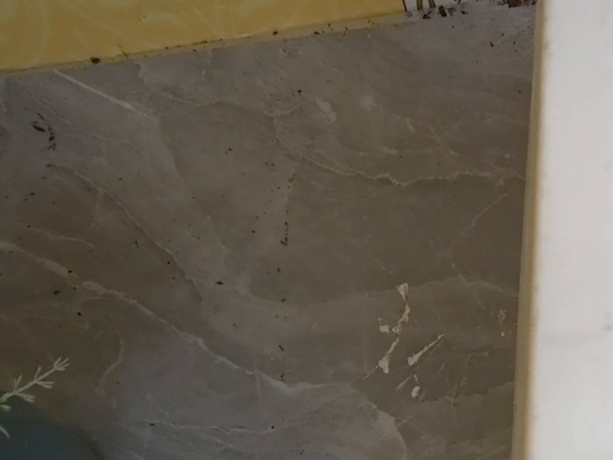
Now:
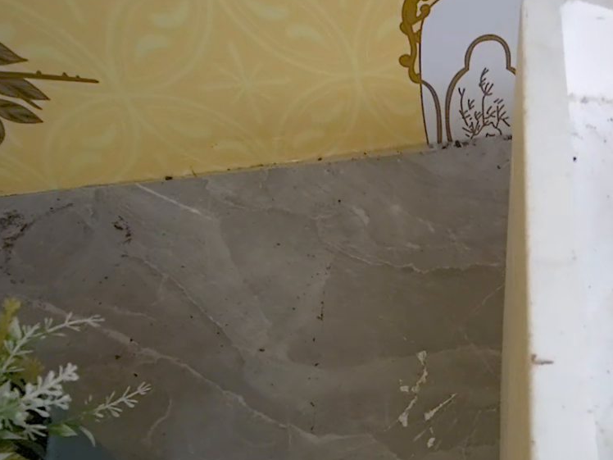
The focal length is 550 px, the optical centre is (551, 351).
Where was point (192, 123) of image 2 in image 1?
out of view
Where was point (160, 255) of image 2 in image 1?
[92, 164]
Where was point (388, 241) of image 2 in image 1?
[361, 144]
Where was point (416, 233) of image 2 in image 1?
[394, 133]
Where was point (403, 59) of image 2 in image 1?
out of view
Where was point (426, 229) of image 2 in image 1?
[405, 128]
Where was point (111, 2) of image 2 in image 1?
out of view
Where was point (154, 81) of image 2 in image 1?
out of view
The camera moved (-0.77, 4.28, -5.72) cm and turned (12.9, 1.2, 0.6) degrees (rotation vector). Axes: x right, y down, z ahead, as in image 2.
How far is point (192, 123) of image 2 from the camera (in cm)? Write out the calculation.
Match in image 1: out of view, so can't triangulate
Depth ≈ 47.2 cm
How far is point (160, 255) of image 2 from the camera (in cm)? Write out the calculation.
Match in image 1: (92, 164)
Lens distortion: small, but non-square pixels can throw off triangulation
Depth ≈ 44.6 cm
